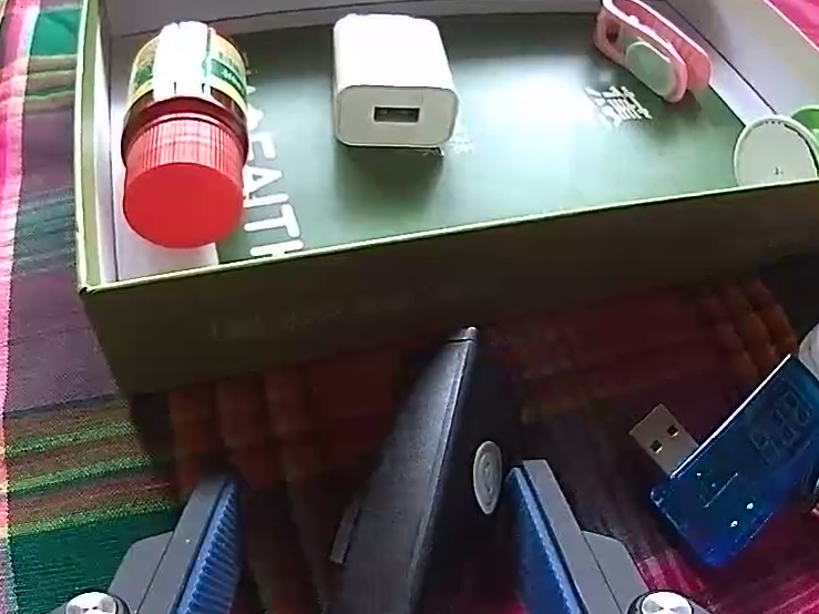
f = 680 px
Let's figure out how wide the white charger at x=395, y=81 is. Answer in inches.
approx. 1.2 inches
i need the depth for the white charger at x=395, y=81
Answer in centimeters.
approx. 17.2 centimeters
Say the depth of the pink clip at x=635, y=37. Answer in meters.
approx. 0.217 meters
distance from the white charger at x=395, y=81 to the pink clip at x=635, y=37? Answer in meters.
approx. 0.105 meters
